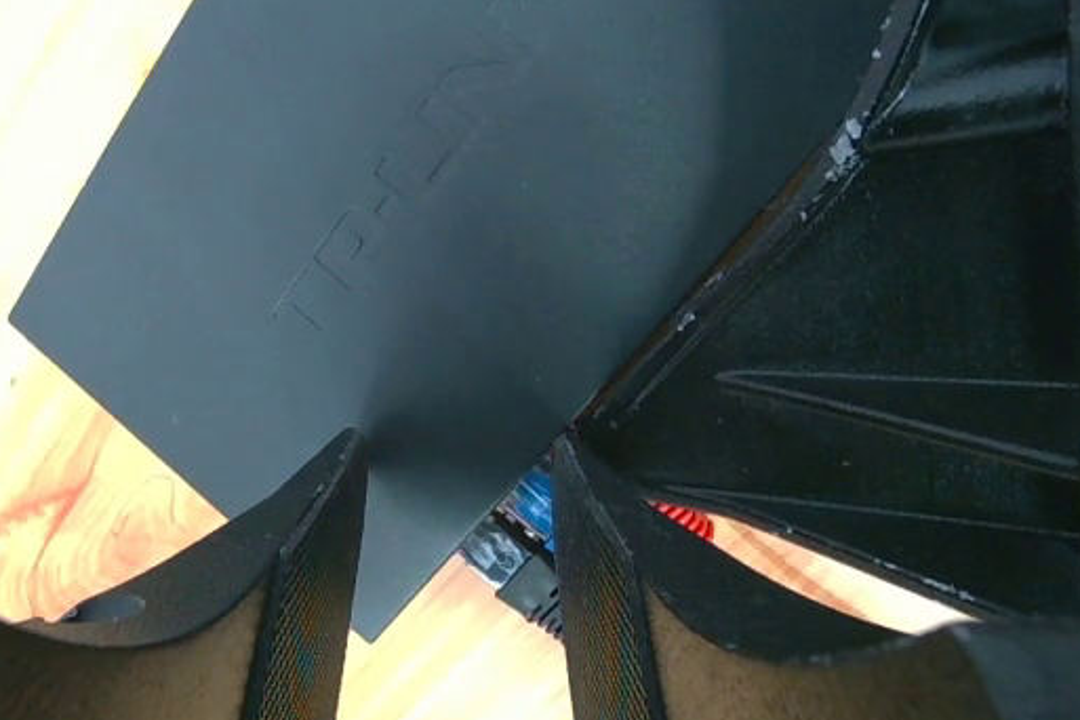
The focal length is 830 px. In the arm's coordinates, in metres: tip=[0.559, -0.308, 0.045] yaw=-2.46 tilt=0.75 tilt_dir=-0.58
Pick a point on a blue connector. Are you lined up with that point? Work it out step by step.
Blue connector: at (531, 500)
Going straight down, the gripper lands at: (456, 449)
Error right in the picture ≈ 0.013 m
Error up in the picture ≈ -0.011 m
Picture right, in the arm's axes = (cos(yaw), sin(yaw)) = (cos(-2.46), sin(-2.46)) = (-0.777, -0.630)
Picture up, in the arm's axes = (-sin(yaw), cos(yaw)) = (0.630, -0.777)
Move = error right × picture right + error up × picture up = 0.013 × (-0.777, -0.630) + (-0.011) × (0.630, -0.777) = (-0.017, 0.000) m
New position = tip + move = (0.559, -0.308) + (-0.017, 0.000) = (0.542, -0.308) m
Length of the move = √((-0.017)² + 0.000²) = 0.017 m
Lined up (within 0.02 m)? 0.017 < 0.02, so yes
